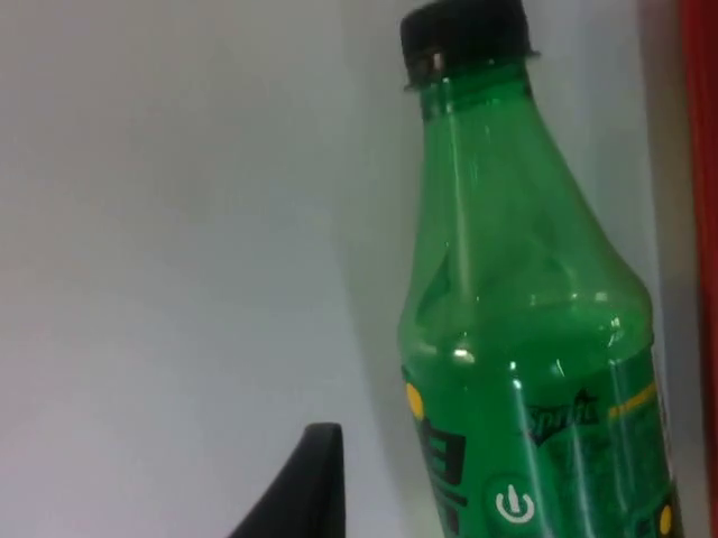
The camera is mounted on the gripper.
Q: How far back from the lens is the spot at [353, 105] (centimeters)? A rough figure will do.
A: 18 cm
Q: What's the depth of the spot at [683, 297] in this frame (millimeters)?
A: 193 mm
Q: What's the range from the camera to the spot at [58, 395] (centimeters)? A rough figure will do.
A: 18 cm
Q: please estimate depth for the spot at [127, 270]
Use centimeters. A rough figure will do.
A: 18 cm
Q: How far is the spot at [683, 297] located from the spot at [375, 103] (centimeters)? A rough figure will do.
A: 10 cm
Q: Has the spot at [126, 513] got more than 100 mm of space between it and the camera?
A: yes
